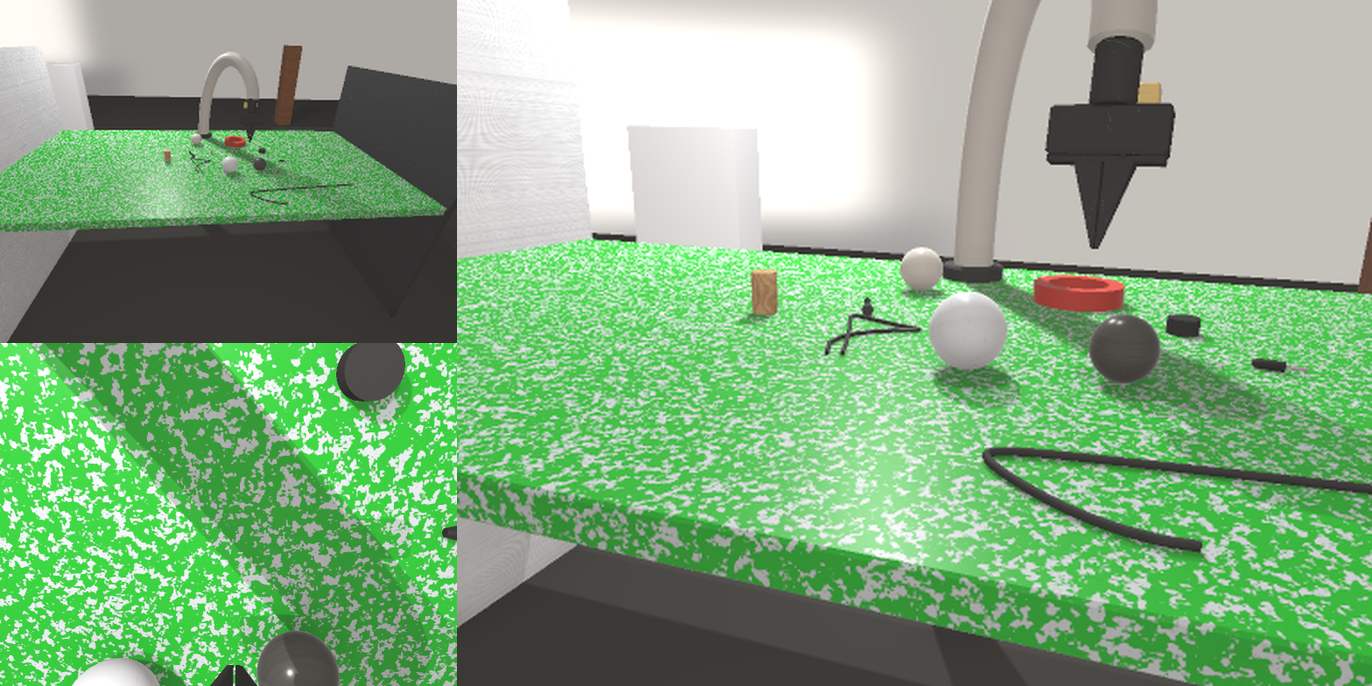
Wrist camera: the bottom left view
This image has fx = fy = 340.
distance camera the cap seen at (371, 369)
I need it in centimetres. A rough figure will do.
About 19 cm.
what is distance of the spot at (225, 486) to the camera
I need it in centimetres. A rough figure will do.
Roughly 23 cm.
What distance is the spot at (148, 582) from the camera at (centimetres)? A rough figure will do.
That's 25 cm.
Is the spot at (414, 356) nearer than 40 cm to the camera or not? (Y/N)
Y
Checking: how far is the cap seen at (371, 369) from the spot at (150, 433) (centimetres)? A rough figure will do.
I'd say 13 cm.
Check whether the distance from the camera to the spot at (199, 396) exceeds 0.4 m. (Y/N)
N
